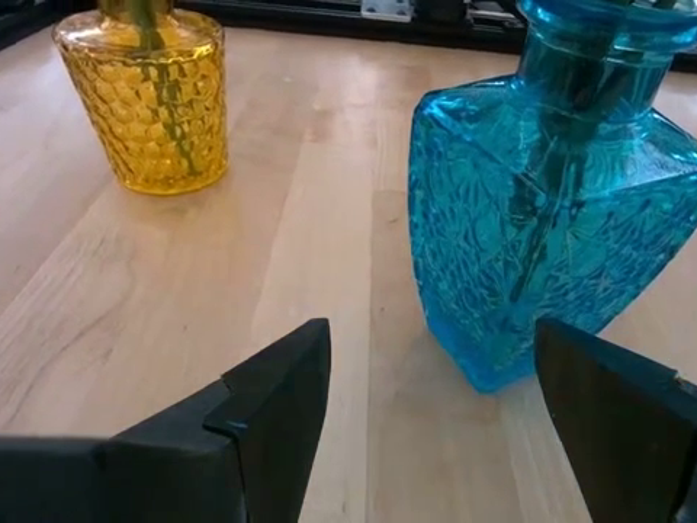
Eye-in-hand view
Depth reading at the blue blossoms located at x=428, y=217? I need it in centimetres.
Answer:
not in the image
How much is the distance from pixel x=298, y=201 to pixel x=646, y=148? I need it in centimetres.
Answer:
18.4 centimetres
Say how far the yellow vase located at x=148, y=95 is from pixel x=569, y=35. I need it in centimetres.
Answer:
19.5 centimetres
